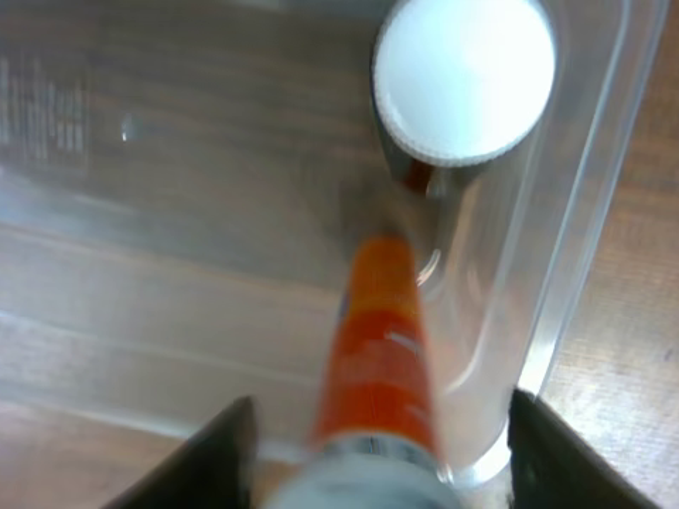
I need the approach-axis distance from the fingertips to the container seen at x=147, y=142. Give it in inches. Roughly is fine. Spell it out. five inches
gripper to the container: go left or go right? left
